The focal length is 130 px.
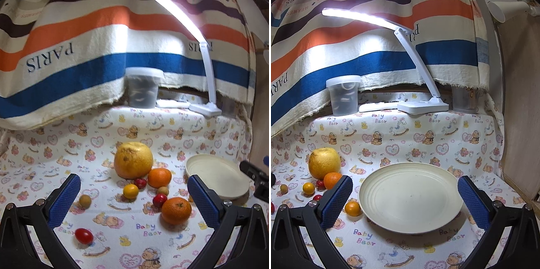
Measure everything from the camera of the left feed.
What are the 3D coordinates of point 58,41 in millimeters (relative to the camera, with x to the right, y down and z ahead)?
(-177, -219, 198)

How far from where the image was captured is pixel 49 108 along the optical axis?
235mm

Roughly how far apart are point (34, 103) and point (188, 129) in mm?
413

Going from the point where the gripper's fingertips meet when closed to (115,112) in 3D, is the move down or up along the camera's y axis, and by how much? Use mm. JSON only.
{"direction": "up", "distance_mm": 94}

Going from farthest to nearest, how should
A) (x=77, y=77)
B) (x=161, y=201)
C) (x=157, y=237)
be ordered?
(x=77, y=77), (x=161, y=201), (x=157, y=237)

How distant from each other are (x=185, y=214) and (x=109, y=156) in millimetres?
242

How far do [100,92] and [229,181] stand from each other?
396 millimetres

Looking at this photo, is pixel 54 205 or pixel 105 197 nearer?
pixel 54 205

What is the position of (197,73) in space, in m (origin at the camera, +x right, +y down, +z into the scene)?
(0.231, -0.226, 0.388)

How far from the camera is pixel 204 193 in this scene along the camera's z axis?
0.239 feet

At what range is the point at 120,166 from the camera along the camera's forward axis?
251 millimetres

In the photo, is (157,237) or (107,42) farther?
(107,42)

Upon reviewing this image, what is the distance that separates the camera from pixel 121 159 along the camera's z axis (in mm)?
251

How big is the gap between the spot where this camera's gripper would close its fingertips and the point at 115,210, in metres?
0.115

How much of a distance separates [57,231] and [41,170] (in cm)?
19.4

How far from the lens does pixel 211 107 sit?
0.375 meters

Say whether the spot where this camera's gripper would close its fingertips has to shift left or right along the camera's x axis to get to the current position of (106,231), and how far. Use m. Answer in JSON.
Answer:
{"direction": "left", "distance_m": 0.041}

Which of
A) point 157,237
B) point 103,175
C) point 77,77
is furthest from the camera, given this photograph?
point 103,175

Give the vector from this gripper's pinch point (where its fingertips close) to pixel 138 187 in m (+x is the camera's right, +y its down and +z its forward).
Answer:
(0.010, 0.068, 0.112)

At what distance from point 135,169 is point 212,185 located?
195mm

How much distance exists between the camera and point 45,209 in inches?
2.07

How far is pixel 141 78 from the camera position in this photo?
0.294 m

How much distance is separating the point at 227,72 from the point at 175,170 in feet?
1.154

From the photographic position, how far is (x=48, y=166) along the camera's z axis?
0.280m

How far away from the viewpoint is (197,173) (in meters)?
0.297

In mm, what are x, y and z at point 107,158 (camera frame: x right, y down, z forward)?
(-73, 64, 334)

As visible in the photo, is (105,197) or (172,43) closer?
(105,197)
